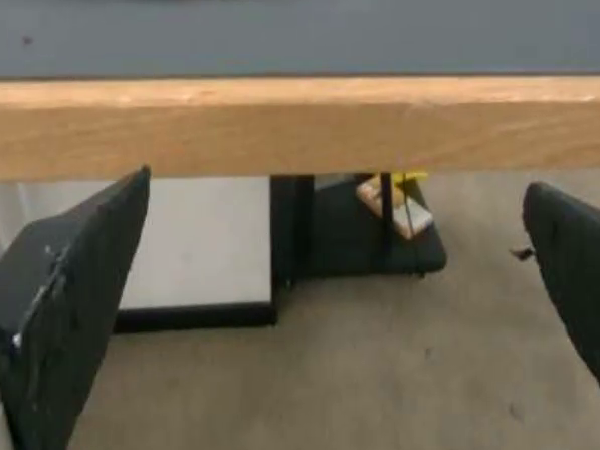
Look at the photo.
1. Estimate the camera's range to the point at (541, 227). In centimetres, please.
11.7cm from the camera.
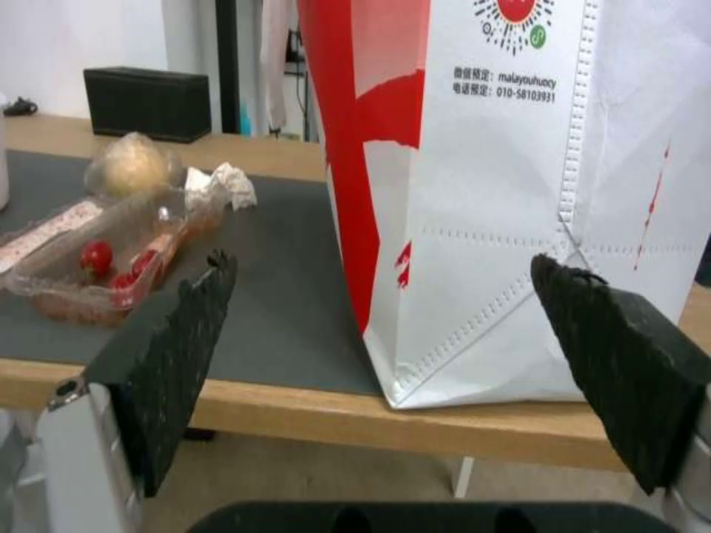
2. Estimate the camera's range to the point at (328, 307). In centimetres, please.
34.3cm from the camera.
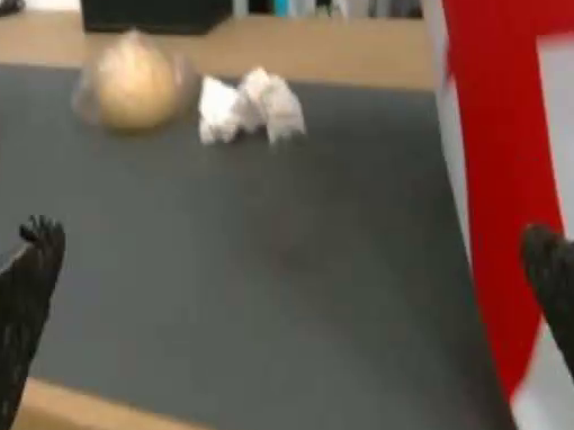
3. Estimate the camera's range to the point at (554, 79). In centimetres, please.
17.7cm from the camera.
